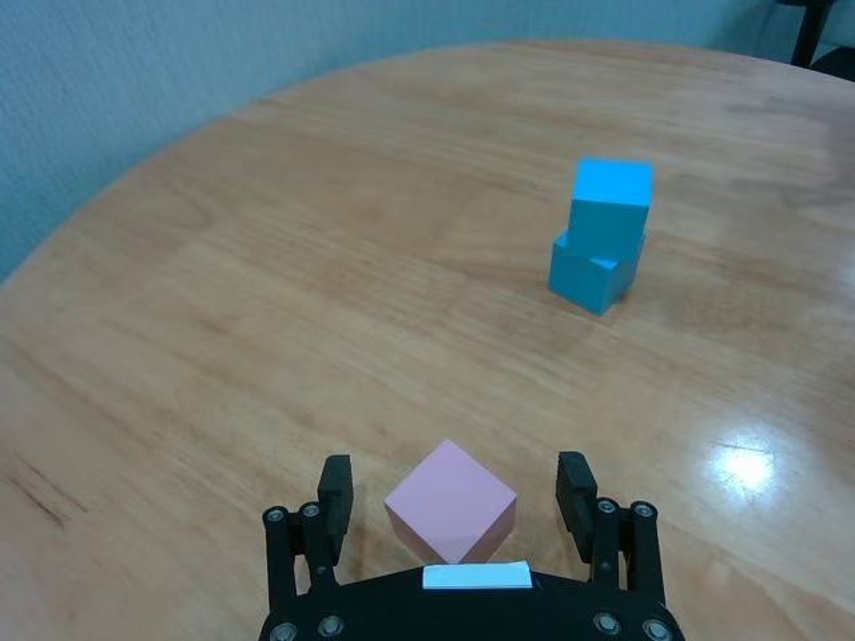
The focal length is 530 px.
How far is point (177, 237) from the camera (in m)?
0.321
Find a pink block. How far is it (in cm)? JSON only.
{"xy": [452, 510], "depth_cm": 16.0}
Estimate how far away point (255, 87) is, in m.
0.432
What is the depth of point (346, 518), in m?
0.162
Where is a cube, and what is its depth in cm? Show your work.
Location: (612, 192)
Endpoints: (603, 257), (617, 161)
Size in the image = √((617 − 603)² + (257 − 161)²) = 97 px
Physical size ≈ 4.1 cm
Depth = focal length × physical size / size in the image = 530 × 4.1 / 97 = 22.4 cm
